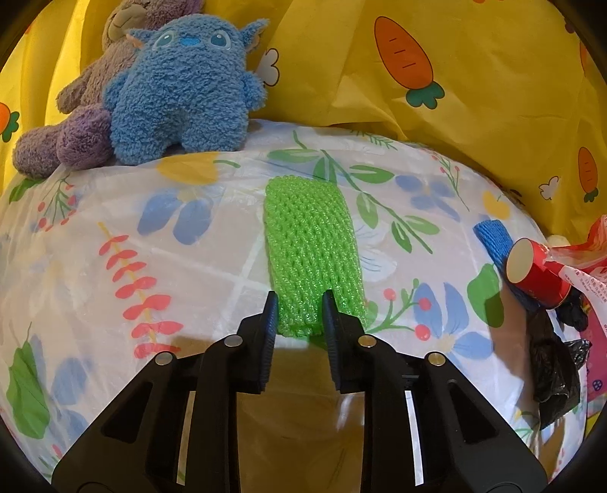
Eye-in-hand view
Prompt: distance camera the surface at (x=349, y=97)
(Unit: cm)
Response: 25.1 centimetres.

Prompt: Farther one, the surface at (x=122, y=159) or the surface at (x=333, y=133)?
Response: The surface at (x=333, y=133).

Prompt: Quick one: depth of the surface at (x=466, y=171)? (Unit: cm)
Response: 30.4 centimetres.

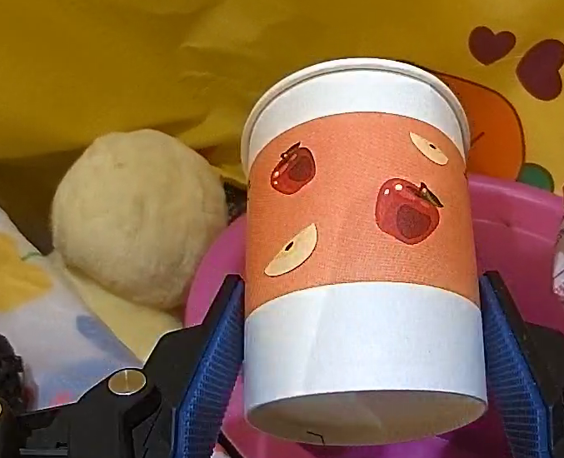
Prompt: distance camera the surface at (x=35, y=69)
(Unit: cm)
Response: 35.9 centimetres.

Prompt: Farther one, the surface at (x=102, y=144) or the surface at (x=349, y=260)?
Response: The surface at (x=102, y=144).

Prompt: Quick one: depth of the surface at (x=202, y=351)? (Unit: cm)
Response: 9.3 centimetres.

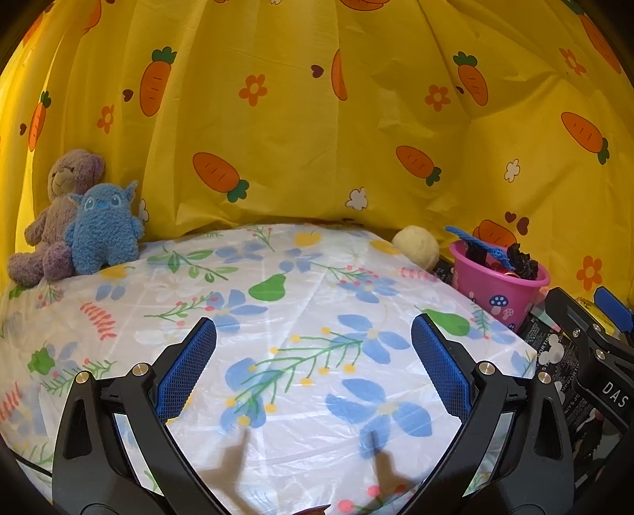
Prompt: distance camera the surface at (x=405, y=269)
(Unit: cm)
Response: 46.8 centimetres.

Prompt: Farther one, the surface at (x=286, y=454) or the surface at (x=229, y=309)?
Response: The surface at (x=229, y=309).

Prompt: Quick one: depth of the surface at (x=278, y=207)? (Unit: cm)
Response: 58.9 centimetres.

